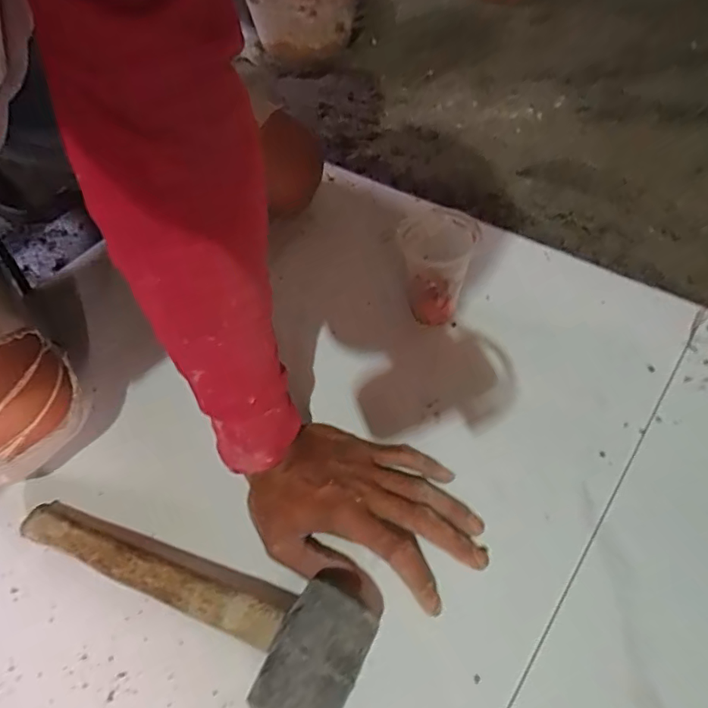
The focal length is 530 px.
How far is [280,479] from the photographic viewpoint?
39.9 cm

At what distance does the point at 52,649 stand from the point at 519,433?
38.6cm

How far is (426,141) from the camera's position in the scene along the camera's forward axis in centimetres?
76.5

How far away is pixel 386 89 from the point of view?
866 mm

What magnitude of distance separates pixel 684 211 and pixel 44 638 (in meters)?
0.77

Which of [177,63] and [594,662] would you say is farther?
[594,662]

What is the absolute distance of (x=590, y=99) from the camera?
787mm

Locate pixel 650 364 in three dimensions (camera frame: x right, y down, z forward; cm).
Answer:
(26.8, 0.9, 48.1)

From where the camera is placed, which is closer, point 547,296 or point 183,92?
point 183,92

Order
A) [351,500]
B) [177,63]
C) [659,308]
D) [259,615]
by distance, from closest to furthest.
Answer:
[177,63], [259,615], [351,500], [659,308]

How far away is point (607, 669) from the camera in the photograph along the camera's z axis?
0.34 metres

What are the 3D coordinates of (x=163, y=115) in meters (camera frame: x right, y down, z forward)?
(-0.083, -0.103, 0.231)

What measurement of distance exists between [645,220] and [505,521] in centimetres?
44.7

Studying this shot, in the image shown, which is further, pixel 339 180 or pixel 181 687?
pixel 339 180

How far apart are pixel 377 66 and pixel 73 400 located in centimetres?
77.3

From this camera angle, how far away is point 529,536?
1.290ft

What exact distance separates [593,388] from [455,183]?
1.136 ft

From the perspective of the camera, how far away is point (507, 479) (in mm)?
421

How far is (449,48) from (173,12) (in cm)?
90.6

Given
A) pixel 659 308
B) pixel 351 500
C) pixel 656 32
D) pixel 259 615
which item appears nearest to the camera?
pixel 259 615

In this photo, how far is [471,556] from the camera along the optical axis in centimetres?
38.2

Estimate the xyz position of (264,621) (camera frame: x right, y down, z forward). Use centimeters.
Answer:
(-5.8, 17.4, 34.4)

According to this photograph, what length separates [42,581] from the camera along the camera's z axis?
1.324ft
